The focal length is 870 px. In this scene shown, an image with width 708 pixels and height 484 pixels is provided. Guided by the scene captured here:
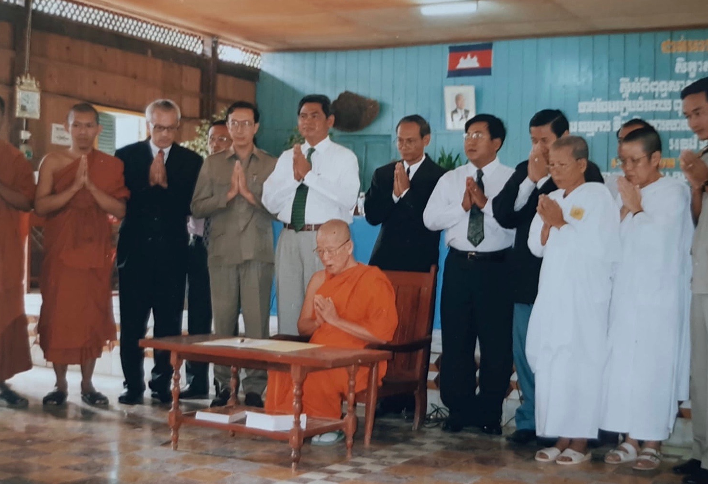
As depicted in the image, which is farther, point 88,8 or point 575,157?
point 88,8

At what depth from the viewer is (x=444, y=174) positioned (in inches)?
180

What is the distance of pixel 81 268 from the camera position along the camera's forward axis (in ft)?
16.2

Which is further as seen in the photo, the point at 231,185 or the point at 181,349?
the point at 231,185

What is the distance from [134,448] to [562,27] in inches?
338

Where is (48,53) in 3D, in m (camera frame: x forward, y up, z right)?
(9.82, 2.11, -3.42)

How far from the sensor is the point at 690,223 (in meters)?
3.78

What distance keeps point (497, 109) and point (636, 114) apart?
5.98 ft

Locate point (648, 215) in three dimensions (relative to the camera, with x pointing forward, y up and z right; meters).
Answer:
(3.74, 0.12, 1.27)

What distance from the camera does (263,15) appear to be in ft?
35.1

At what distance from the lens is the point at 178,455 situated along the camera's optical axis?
12.5ft

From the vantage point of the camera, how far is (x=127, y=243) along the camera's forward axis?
197 inches

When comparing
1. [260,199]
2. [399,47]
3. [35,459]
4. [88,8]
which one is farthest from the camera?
[399,47]

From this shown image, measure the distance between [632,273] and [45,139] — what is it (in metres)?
7.54

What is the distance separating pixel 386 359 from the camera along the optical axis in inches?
152

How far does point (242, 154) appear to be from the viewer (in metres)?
4.91

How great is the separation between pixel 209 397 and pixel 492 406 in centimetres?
181

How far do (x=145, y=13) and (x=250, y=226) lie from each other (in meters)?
6.96

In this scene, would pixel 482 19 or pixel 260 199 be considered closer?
pixel 260 199

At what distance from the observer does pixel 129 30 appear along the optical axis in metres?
10.9

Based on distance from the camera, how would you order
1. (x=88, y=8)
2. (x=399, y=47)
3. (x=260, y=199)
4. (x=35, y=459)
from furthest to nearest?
1. (x=399, y=47)
2. (x=88, y=8)
3. (x=260, y=199)
4. (x=35, y=459)

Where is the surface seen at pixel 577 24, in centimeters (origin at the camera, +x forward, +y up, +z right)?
(1063, 266, 273)

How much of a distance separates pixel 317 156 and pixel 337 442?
1525mm
